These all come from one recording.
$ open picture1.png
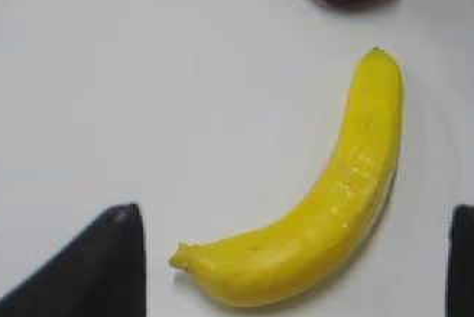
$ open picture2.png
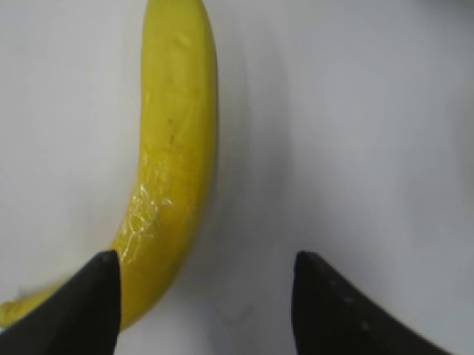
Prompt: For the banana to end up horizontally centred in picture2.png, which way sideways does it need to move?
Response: Right.

